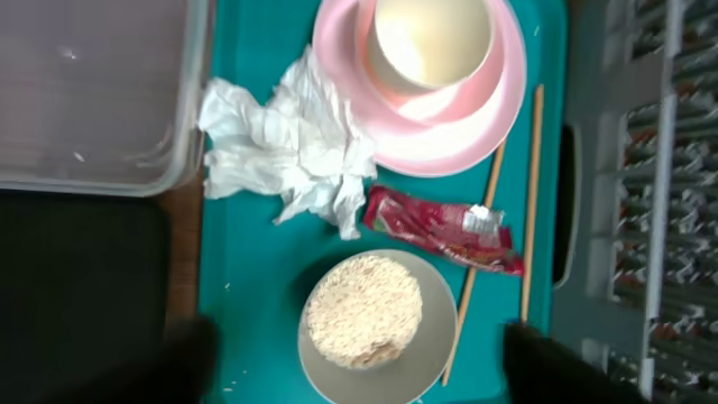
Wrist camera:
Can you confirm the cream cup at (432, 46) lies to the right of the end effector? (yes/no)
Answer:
Yes.
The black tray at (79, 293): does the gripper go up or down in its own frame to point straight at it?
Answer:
Down.
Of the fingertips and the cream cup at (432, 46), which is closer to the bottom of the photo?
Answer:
The fingertips.
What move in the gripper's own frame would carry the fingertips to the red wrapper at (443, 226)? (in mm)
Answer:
Right 72 millimetres, down 84 millimetres, forward 205 millimetres.
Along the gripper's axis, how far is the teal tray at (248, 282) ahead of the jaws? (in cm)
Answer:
~15.7 centimetres.
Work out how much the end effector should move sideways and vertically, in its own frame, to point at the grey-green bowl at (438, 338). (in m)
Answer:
Right 0.063 metres, down 0.156 metres.
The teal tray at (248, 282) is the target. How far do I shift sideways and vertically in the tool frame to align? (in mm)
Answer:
Left 87 millimetres, down 108 millimetres.
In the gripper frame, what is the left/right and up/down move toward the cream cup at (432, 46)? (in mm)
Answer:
Right 48 millimetres, up 60 millimetres.
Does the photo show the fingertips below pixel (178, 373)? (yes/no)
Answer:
No.
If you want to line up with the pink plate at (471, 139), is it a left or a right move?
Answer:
Right.
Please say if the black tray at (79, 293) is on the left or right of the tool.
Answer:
Left.
